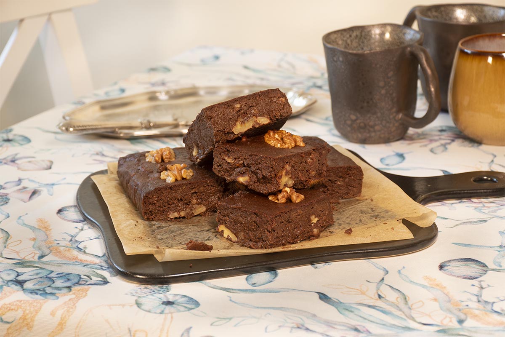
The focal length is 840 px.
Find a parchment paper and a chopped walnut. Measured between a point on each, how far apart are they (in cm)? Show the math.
Parchment paper: pixel (346, 213), depth ≈ 60.7 cm
Chopped walnut: pixel (283, 139), depth ≈ 60.0 cm
Offset across the image ≈ 7.0 cm
Depth offset = 60.7 − 60.0 = 0.7 cm
Straight-line distance = √(offset across the image² + depth offset²) = √(7.0² + 0.7²) = 7.0 cm
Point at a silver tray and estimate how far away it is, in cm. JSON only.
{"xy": [166, 109], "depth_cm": 82.4}
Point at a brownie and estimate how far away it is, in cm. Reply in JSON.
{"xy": [273, 218], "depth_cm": 55.0}
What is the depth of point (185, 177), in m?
0.615
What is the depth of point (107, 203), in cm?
61.7
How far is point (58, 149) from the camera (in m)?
0.754
